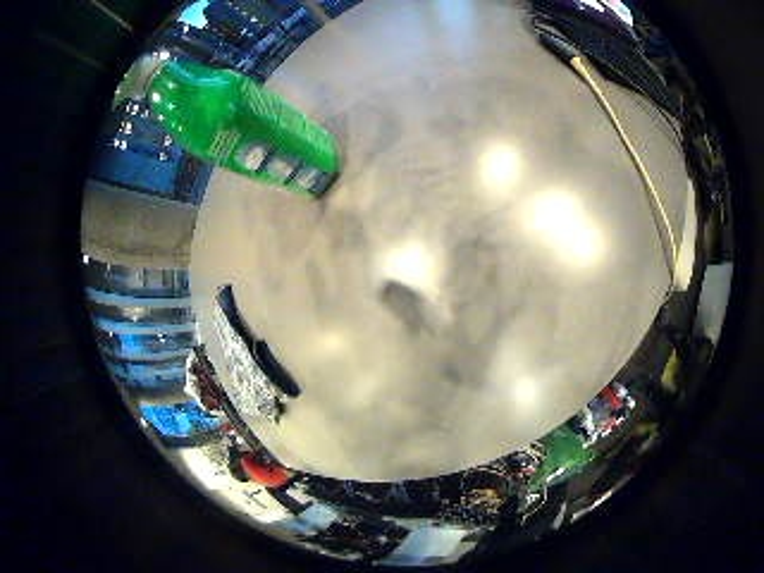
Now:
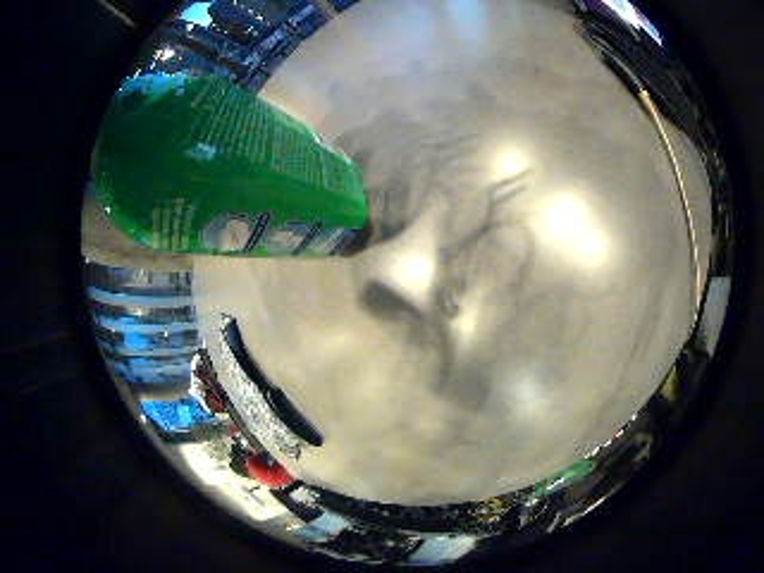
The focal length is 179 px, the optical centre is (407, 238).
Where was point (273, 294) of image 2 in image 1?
[265, 250]
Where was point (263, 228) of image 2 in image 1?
[270, 156]
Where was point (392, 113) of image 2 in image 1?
[361, 103]
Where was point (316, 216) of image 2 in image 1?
[301, 156]
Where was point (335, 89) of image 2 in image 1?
[322, 90]
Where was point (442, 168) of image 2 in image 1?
[390, 134]
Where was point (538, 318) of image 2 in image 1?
[463, 228]
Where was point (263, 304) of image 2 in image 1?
[256, 262]
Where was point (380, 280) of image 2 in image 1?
[346, 214]
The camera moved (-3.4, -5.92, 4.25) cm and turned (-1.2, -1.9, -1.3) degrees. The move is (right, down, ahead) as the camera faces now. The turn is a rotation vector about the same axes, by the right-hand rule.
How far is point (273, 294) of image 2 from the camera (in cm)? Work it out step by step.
Same point in image 1: (265, 250)
Lens distortion: too large to triangulate
Depth ~ 17.7 cm
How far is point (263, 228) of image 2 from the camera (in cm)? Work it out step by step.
Same point in image 1: (270, 156)
Lens distortion: too large to triangulate
Depth ~ 6.3 cm
